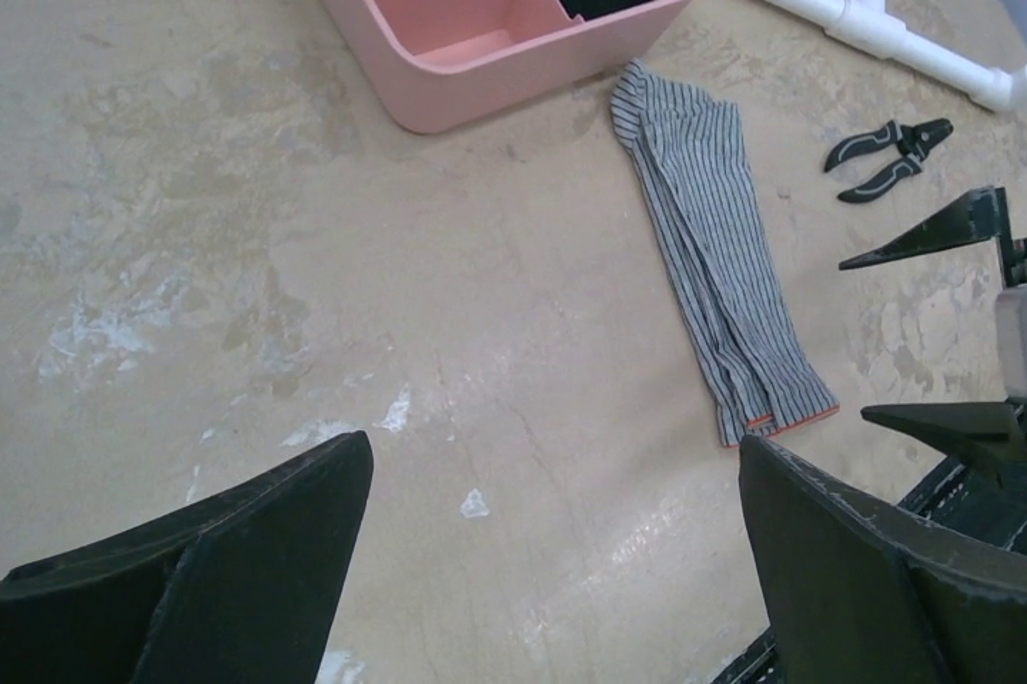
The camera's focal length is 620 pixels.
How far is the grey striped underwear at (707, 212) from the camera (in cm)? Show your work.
Physical size ~ 27.0 cm
Opposite edges: (662, 79), (781, 430)
Size in the image = sqrt((781 - 662)**2 + (430 - 79)**2) = 371 px
Distance = focal length * physical size / size in the image = 620 * 27.0 / 371 = 45.1 cm
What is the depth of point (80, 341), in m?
0.31
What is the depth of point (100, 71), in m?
0.34
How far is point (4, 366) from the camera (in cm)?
29.8
